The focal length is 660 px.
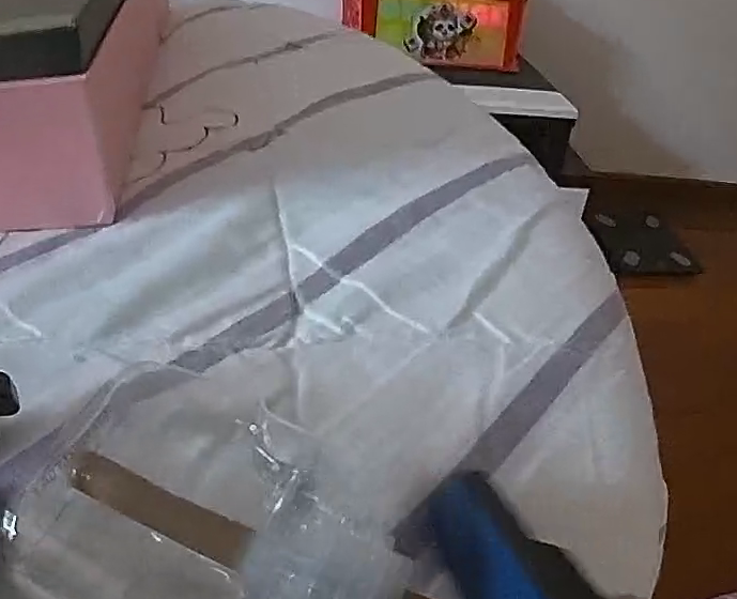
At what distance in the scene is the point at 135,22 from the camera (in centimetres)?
22.0

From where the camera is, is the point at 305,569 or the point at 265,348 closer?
the point at 305,569

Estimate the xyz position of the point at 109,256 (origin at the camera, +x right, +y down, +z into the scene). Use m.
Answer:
(-0.066, -0.011, 0.160)

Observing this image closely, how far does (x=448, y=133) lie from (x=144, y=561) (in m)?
0.184

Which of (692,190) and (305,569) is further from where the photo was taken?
(692,190)

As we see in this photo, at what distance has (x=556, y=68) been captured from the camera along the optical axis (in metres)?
1.434

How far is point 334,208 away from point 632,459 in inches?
4.11

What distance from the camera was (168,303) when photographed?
148 millimetres

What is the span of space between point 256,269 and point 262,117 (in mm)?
90

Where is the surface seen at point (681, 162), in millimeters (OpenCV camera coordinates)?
(890, -369, 1663)

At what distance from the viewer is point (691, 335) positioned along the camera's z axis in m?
1.315

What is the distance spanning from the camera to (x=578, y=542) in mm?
113

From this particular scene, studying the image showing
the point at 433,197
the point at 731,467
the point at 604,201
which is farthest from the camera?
the point at 604,201

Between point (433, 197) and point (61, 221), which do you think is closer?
point (61, 221)

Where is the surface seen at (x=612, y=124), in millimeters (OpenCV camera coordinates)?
(634, -429, 1553)

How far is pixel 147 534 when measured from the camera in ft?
0.325

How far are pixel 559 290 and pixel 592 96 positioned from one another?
150.1 centimetres

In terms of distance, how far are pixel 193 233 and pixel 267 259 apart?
23mm

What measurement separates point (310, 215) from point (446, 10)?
1.059m

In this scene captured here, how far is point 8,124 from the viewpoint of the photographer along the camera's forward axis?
14.9 cm

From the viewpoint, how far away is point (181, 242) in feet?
0.544

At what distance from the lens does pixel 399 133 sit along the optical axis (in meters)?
0.228

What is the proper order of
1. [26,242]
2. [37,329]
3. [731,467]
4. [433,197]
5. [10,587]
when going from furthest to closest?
[731,467] > [433,197] > [26,242] > [37,329] > [10,587]
